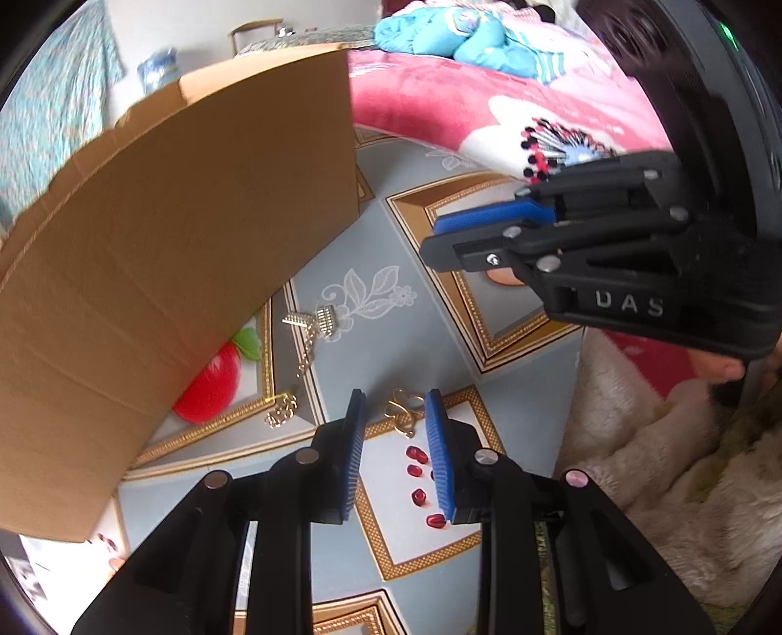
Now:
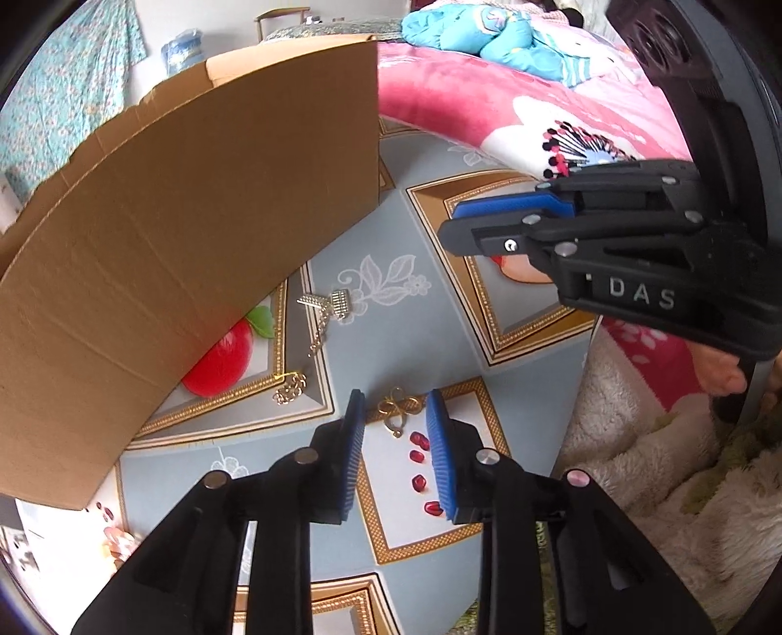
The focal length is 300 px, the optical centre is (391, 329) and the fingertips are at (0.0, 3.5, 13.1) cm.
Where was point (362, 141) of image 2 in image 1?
[339, 153]
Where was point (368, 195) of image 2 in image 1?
[347, 207]
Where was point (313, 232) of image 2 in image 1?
[293, 249]
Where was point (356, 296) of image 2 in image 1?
[341, 311]
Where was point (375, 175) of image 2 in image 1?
[353, 186]
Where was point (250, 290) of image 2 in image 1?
[234, 312]
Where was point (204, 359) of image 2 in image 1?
[192, 385]
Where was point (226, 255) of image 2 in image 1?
[205, 279]
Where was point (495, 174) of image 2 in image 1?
[475, 177]
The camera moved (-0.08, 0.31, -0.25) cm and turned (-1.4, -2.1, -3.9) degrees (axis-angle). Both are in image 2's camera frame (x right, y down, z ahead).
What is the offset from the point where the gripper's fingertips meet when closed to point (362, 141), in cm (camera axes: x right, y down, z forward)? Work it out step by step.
Same point in image 1: (339, 153)
Lens distortion: too large to triangulate
Depth ≈ 13.5 cm
Right of the camera ≈ -1.5 cm
Down from the camera ≈ -9.8 cm
Offset = (right, down, depth) − fingertips = (-1.5, -9.8, 13.5) − (0.0, 3.5, 13.1) = (-1.5, -13.3, 0.4) cm
Would closing now pinch that exact spot? no
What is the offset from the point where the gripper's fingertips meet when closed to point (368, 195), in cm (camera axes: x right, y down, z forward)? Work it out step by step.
Same point in image 1: (347, 207)
Lens distortion: small
Without the rotation = (347, 207) rotated by (1.4, 2.1, 3.9) degrees = (366, 197)
Shift in x = 366 − 368 = -2 px, too small to triangulate
Depth ≈ 17.1 cm
Right of the camera ≈ -1.4 cm
Down from the camera ≈ -8.2 cm
Offset = (right, down, depth) − fingertips = (-1.4, -8.2, 17.1) − (0.0, 3.5, 13.1) = (-1.4, -11.7, 4.0) cm
Would closing now pinch that exact spot? no
